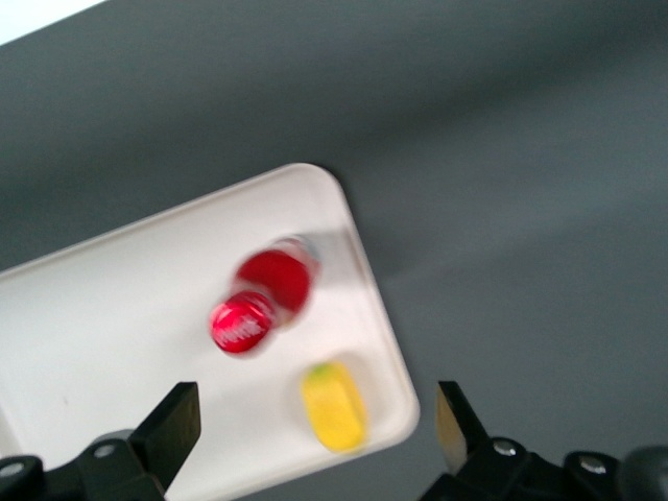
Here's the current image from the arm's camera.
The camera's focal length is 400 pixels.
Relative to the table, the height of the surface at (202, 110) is 0 millimeters.
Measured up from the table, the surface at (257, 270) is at 122 millimeters.
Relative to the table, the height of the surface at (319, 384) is 39 millimeters.
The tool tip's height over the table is 206 millimeters.
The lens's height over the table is 354 millimeters.
